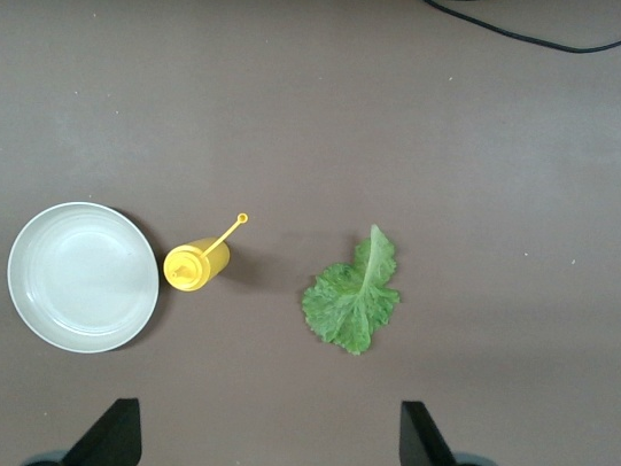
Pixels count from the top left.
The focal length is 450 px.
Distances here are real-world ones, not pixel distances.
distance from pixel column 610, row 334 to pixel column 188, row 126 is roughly 62.7 centimetres
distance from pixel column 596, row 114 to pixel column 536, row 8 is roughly 15.5 centimetres
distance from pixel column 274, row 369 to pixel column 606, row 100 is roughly 55.8 centimetres
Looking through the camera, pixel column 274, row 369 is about 59.9 centimetres away.
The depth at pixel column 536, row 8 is 57.1 centimetres.
